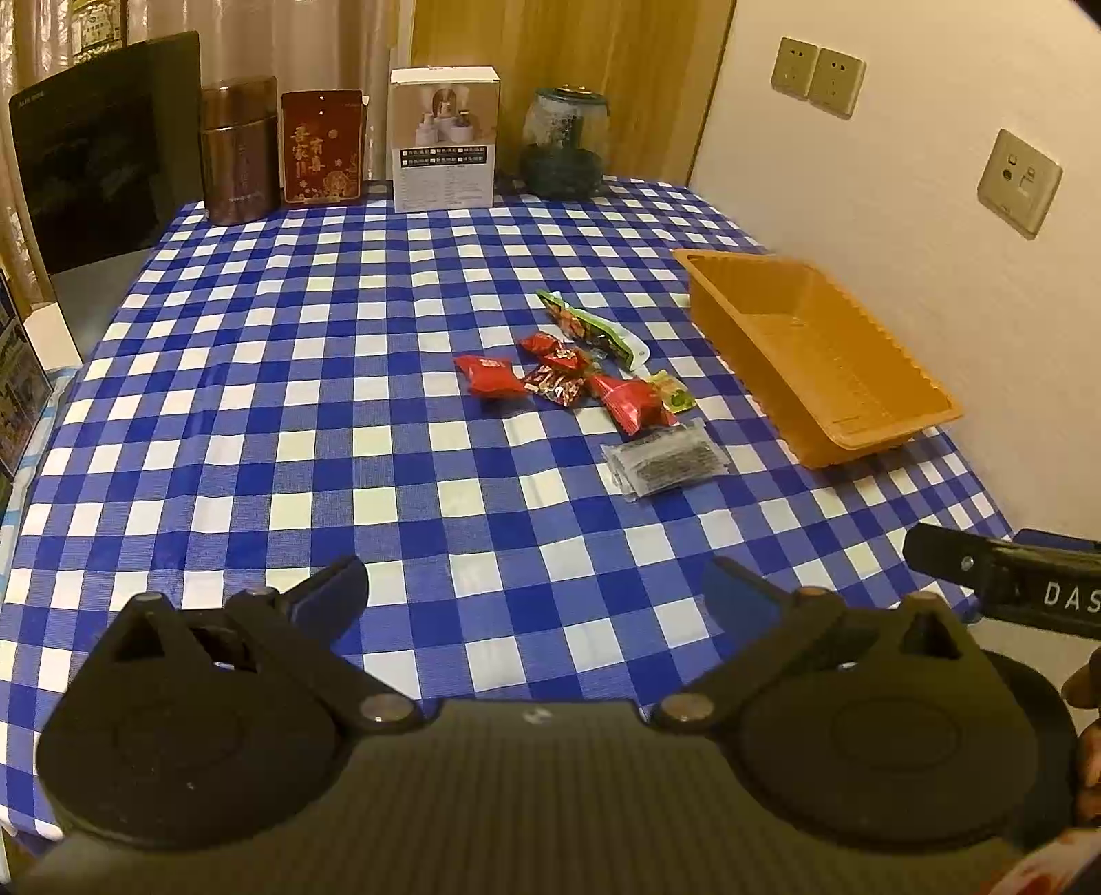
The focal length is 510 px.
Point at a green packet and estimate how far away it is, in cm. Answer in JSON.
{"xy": [592, 332], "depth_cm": 42.7}
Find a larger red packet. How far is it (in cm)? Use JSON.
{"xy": [629, 403], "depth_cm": 35.5}
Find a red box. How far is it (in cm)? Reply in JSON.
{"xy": [323, 148], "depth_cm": 53.9}
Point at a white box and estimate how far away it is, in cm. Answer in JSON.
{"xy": [444, 138], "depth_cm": 54.9}
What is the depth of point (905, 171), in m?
0.420
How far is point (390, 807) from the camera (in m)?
0.042
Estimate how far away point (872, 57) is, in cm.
39.8
